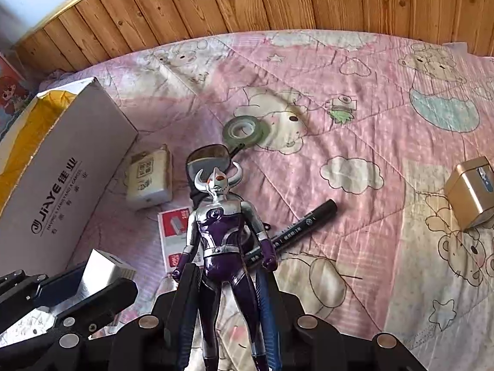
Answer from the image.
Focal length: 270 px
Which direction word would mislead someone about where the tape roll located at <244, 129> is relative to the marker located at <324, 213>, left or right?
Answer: right
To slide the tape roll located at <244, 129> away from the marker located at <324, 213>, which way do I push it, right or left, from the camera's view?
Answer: left
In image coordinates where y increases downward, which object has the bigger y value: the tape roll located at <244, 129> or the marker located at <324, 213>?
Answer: the marker
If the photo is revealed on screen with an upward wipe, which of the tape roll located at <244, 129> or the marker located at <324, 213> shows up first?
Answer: the marker
